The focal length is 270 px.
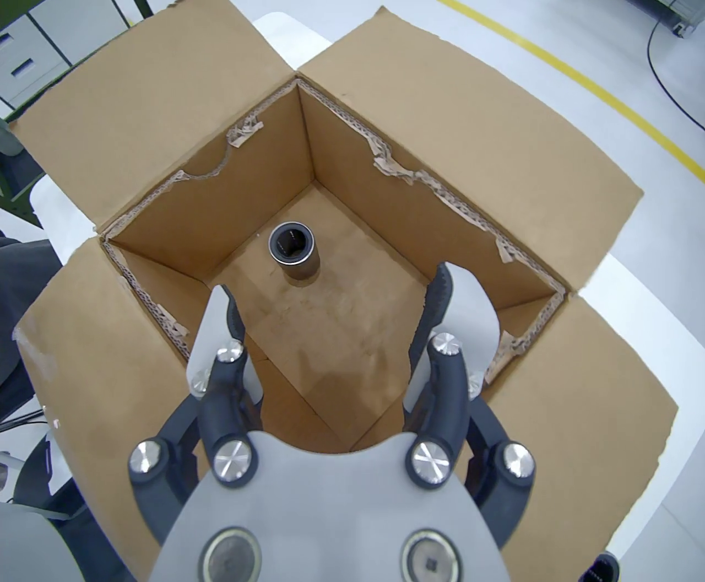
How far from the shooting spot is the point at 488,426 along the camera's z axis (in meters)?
0.075

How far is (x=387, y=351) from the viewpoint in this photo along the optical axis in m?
0.319

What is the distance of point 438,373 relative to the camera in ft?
0.233

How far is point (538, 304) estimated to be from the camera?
0.634 feet

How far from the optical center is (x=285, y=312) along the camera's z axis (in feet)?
1.102

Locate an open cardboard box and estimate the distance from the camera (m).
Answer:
[494, 144], 0.205 m

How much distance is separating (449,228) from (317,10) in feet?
6.265

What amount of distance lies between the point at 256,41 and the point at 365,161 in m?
0.148

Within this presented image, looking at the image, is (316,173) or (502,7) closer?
(316,173)

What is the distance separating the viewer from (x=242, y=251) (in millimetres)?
358

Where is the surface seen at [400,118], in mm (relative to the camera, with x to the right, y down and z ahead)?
(50, -136, 216)

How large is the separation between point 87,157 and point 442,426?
0.998 ft

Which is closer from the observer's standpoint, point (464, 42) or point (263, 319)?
point (263, 319)

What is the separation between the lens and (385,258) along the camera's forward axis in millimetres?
348

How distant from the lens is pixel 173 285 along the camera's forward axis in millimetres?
254

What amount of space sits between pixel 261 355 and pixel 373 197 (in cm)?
22.6

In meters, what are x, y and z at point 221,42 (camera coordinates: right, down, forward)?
(-0.109, -0.215, 0.222)

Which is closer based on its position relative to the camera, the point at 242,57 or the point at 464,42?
the point at 242,57
